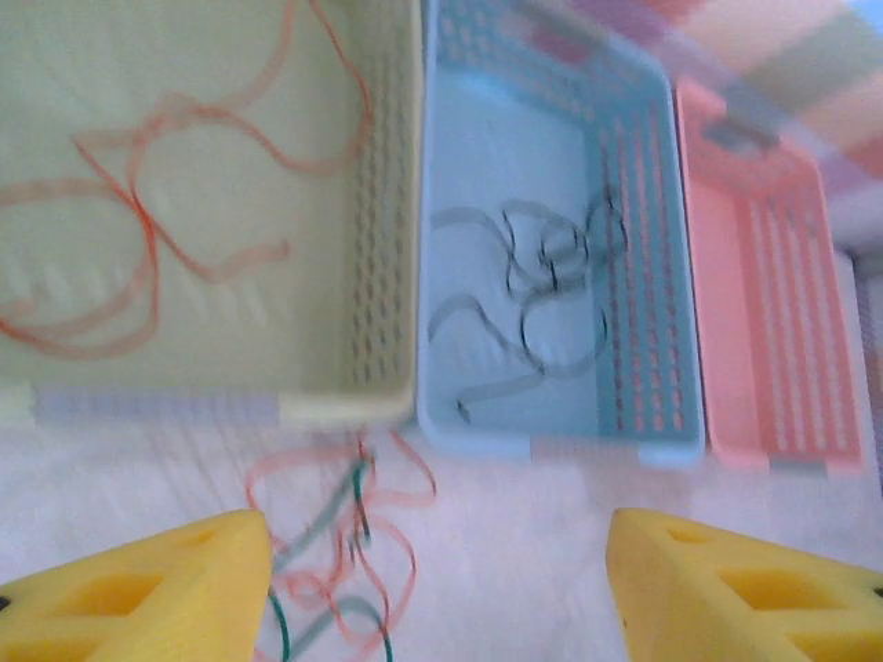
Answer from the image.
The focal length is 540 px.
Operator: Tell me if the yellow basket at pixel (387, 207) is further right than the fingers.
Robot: no
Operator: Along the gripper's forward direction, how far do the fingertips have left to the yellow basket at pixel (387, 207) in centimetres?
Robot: Depth-wise, along the approach, the yellow basket at pixel (387, 207) lies in front of the fingers by 22.4 cm.
